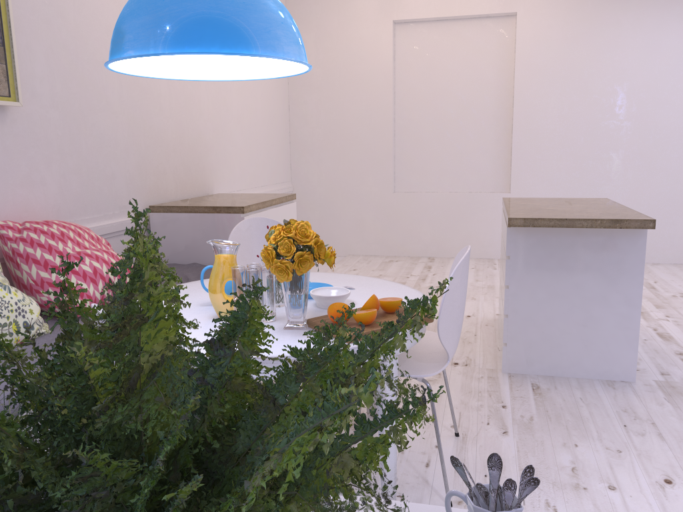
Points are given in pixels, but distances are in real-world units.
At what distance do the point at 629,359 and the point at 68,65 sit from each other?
325 cm

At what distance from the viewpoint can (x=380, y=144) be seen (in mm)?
6362

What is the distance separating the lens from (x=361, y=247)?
21.7 feet

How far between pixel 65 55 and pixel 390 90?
12.4ft

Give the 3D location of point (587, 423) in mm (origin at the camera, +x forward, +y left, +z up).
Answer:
(2552, -1061, -724)

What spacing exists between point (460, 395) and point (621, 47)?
14.4 feet

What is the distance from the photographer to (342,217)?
21.7 feet

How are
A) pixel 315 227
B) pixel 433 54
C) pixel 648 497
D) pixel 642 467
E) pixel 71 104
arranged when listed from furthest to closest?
1. pixel 315 227
2. pixel 433 54
3. pixel 71 104
4. pixel 642 467
5. pixel 648 497

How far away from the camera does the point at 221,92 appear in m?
4.88

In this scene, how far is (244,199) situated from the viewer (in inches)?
165

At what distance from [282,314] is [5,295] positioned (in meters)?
1.02

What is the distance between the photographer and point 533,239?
117 inches

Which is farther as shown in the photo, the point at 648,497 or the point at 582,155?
the point at 582,155

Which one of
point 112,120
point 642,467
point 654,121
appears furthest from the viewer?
point 654,121

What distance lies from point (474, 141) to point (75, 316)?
6.15 m

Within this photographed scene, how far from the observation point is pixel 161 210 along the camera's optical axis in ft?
12.4

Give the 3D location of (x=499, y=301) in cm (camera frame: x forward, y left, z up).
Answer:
(388, -104, -30)

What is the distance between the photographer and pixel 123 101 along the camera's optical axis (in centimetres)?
357

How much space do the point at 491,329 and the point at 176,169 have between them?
245cm

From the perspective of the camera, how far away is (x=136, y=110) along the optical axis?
3.71m

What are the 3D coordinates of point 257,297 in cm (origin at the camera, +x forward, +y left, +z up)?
(60, 9, -4)

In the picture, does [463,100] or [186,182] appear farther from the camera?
[463,100]

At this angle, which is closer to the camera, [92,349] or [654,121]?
[92,349]
